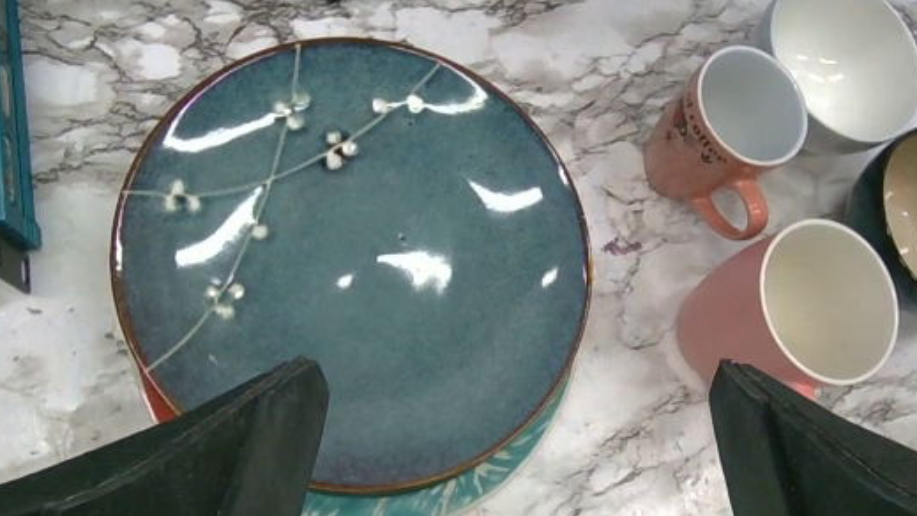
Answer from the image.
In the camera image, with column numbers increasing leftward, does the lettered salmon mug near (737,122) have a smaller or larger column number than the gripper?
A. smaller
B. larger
A. smaller
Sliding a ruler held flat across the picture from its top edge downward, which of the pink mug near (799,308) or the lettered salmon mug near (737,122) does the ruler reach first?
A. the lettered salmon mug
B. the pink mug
A. the lettered salmon mug
